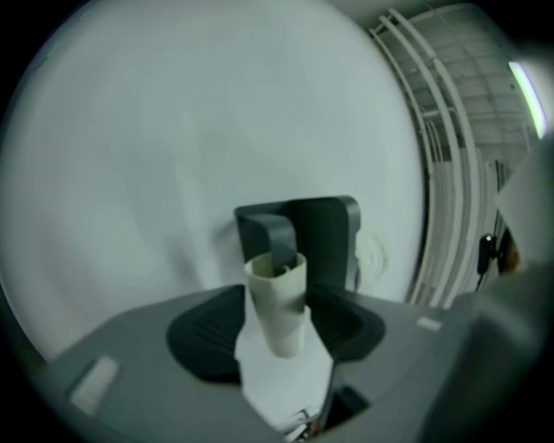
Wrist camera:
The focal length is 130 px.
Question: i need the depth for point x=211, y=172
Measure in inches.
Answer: 5.5

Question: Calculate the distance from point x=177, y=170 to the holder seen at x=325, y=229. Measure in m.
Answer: 0.176

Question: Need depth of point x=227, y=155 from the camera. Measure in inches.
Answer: 5.7

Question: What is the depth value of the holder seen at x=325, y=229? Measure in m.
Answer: 0.127

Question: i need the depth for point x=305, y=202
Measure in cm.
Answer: 14.9

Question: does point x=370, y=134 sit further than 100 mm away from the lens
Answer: Yes.

